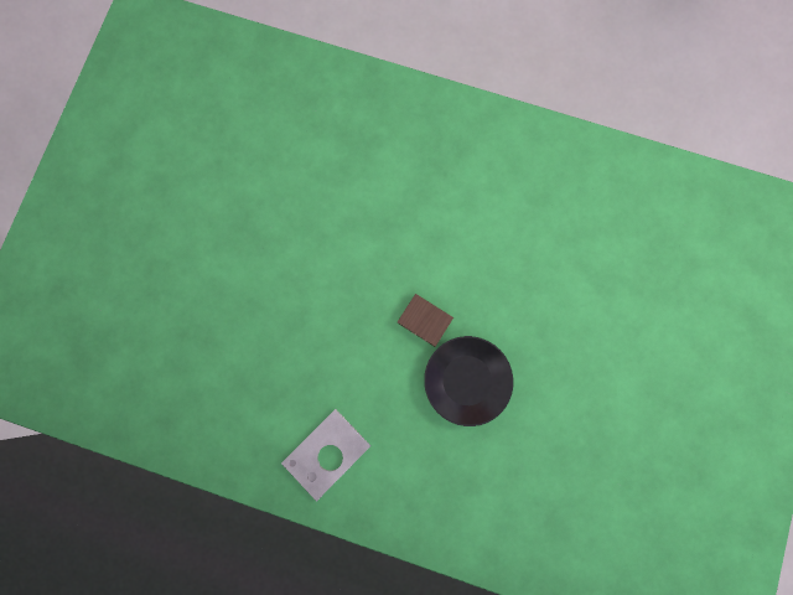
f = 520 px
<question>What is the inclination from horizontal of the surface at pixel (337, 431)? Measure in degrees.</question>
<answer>0</answer>
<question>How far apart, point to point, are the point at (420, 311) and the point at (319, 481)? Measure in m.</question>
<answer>0.338</answer>
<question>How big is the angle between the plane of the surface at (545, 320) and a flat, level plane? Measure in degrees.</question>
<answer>0</answer>
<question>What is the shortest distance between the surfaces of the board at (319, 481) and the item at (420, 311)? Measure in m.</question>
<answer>0.185</answer>
